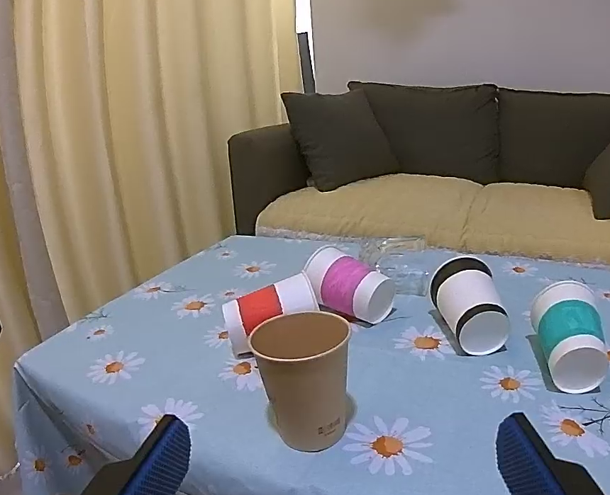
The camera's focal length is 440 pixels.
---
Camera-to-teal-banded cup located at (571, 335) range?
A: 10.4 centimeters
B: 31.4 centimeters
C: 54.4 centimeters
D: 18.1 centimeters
B: 31.4 centimeters
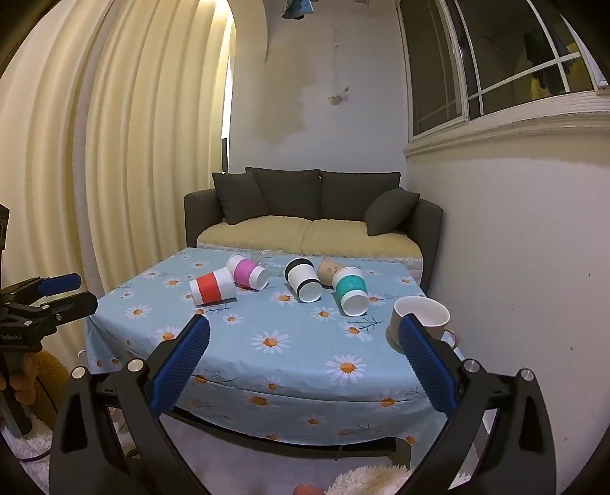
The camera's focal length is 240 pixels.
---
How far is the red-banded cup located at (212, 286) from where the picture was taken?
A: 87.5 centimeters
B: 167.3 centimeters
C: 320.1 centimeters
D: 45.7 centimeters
D: 45.7 centimeters
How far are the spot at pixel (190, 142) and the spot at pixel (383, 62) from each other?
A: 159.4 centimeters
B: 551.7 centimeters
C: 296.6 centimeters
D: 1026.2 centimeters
A: 159.4 centimeters
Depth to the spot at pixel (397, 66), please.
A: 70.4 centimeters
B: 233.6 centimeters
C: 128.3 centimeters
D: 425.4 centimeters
C: 128.3 centimeters
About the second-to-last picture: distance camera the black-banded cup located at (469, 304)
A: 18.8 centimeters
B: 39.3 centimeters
B: 39.3 centimeters
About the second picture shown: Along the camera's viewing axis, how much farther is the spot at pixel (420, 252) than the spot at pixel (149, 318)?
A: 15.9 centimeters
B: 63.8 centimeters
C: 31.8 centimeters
B: 63.8 centimeters
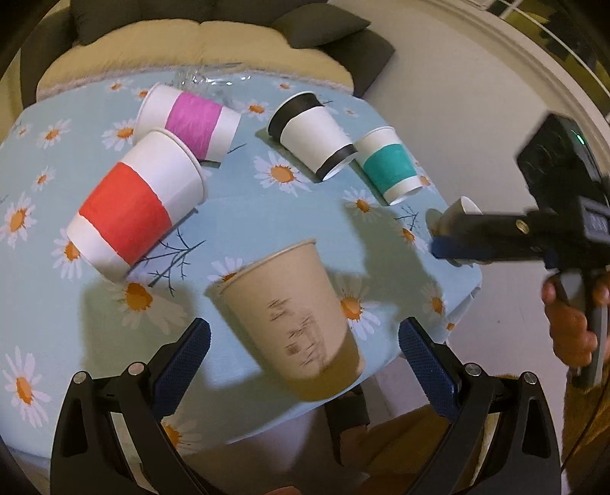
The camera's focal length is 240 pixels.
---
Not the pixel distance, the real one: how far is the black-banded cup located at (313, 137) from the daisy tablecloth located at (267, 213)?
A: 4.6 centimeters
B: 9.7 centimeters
B: 9.7 centimeters
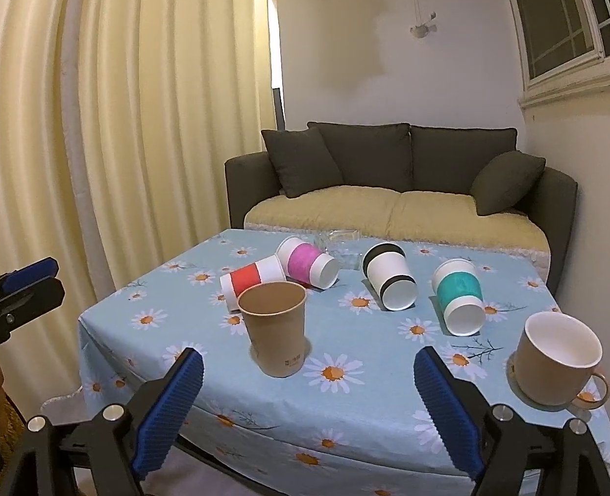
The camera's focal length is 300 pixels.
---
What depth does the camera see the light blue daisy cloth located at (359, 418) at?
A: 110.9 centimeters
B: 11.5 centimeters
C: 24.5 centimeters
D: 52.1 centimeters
C: 24.5 centimeters
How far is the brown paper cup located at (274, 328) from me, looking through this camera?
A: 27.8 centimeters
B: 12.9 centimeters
A: 27.8 centimeters
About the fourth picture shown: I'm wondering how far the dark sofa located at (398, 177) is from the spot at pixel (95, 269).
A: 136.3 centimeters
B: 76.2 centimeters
A: 136.3 centimeters
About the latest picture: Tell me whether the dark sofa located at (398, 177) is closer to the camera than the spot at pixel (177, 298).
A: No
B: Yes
A: No
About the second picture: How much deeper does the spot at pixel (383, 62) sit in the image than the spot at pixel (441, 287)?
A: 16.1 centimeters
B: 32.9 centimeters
B: 32.9 centimeters
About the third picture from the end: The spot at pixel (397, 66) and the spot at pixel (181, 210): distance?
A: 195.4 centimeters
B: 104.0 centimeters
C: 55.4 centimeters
A: 195.4 centimeters
